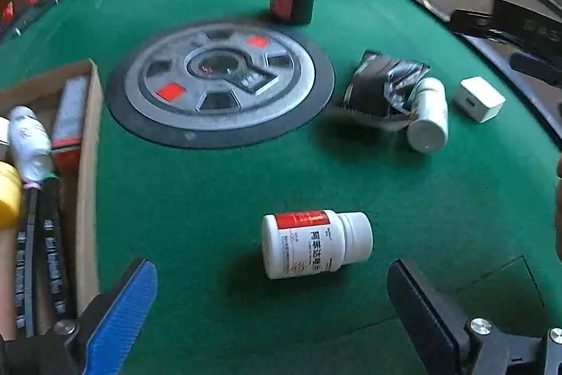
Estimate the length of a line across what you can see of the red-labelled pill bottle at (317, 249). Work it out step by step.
Real size ≈ 3.3 cm
Endpoints: (314, 210), (320, 273)
Size in the image = √((320 - 314)² + (273 - 210)²) = 63 px
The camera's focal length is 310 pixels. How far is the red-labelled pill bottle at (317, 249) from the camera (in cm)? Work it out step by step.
Depth = focal length · real size / size in the image = 310 · 3.3 / 63 = 16.2 cm
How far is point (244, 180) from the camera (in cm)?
21.2
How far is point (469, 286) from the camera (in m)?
0.17
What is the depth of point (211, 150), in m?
0.23
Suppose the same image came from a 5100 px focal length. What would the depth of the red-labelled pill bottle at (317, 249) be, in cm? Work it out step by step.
Depth = focal length · real size / size in the image = 5100 · 3.3 / 63 = 267.1 cm
